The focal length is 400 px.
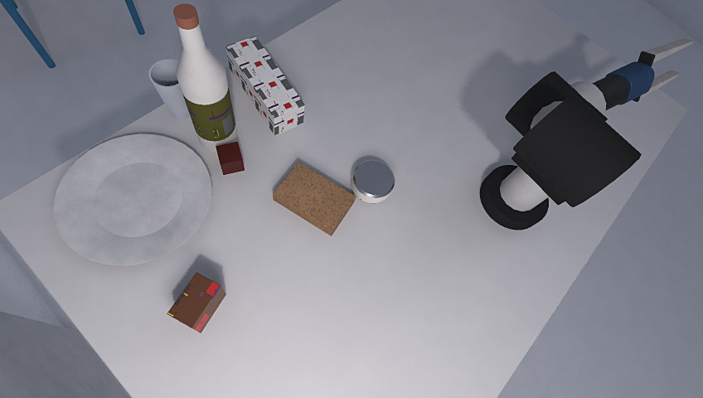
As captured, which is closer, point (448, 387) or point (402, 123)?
point (448, 387)

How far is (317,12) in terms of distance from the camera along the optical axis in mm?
1986

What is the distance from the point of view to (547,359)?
1434mm

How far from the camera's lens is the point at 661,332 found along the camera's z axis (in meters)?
1.55

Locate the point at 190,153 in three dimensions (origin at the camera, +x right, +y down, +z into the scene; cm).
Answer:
(-31.0, -8.7, 75.9)

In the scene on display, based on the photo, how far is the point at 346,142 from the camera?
2.773 ft

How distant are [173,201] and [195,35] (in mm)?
310

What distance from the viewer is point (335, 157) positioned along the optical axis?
32.49 inches

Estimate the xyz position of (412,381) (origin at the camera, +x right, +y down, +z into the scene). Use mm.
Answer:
(103, 307, 666)

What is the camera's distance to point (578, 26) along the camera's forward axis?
2263mm

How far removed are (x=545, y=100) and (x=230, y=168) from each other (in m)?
0.56

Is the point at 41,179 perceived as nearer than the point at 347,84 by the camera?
Yes

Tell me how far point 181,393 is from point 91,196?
37.8 cm

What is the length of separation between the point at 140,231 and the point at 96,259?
78 millimetres

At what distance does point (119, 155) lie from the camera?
0.74 m

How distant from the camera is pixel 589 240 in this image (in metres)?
0.84

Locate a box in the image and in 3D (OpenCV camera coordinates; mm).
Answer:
(314, 198), at (-70, -1, 745)

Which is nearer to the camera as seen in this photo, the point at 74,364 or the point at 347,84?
the point at 347,84

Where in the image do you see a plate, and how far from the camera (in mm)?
(133, 200), 717 mm
